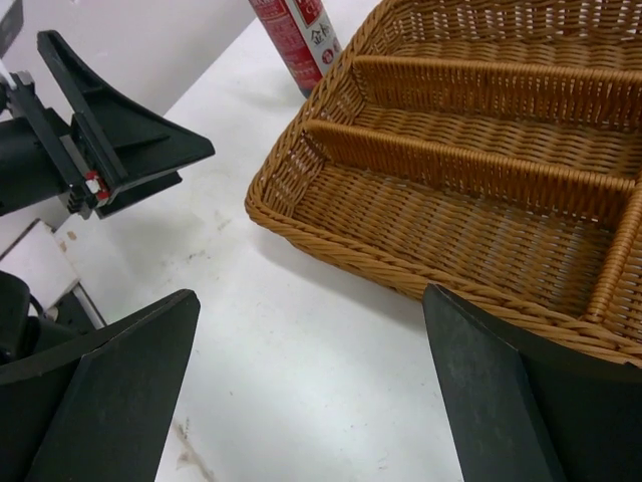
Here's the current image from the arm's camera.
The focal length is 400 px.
### Are the camera and the point at 409,68 less than 20 centimeters apart?
No.

### Is the separation between the point at 486,190 and the camera under 70 centimeters?
Yes.

### If I'm looking through this camera, how far away is the point at 294,270 (centimeters)?
36.2

### Tell me the distance between the camera and the point at 438,151. I need it in centimeters.
28.7

### What's the range from the camera to the point at 588,156 (centimeters)?
29.1

